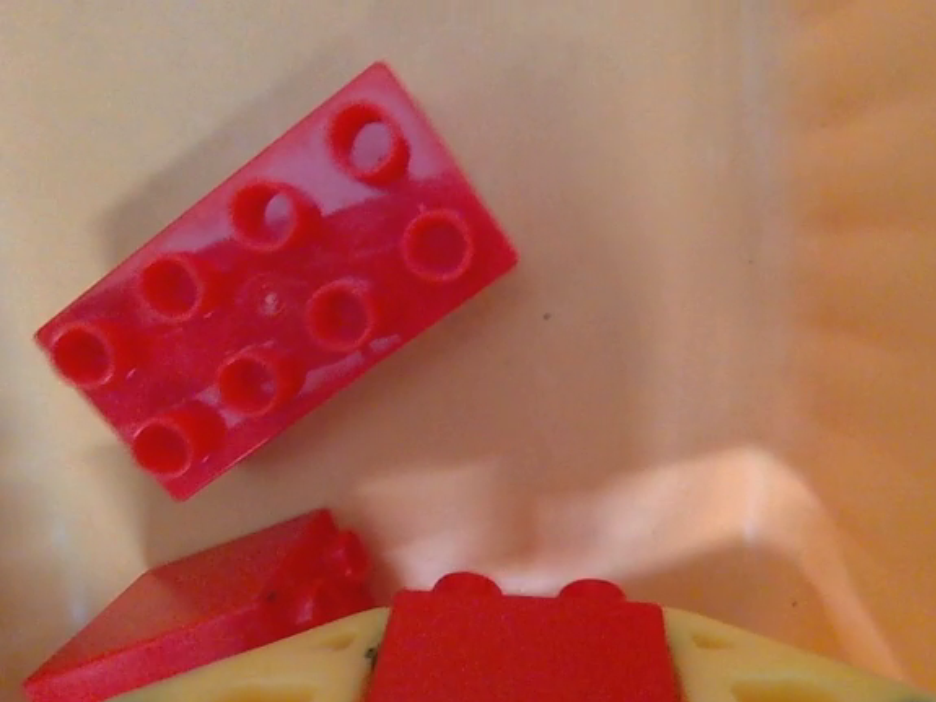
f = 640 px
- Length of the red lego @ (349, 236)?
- About 6.4 cm.
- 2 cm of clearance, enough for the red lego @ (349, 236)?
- No.
